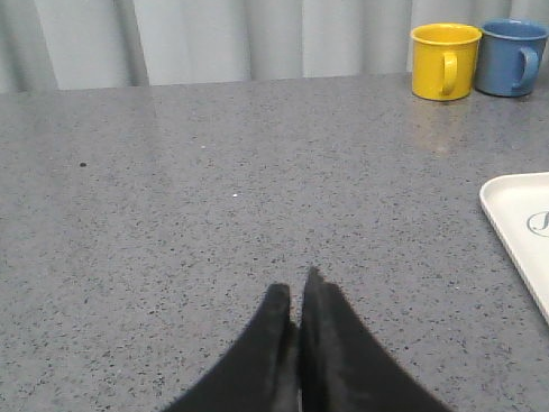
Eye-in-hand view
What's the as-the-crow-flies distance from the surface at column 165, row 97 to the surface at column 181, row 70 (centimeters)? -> It comes to 5 cm.
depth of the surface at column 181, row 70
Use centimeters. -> 71 cm or so.
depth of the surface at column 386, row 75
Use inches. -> I'd say 27 in.
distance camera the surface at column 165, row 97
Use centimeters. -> Somewhere near 68 cm.
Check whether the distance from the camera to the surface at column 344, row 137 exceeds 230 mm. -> yep
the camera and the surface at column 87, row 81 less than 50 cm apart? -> nope
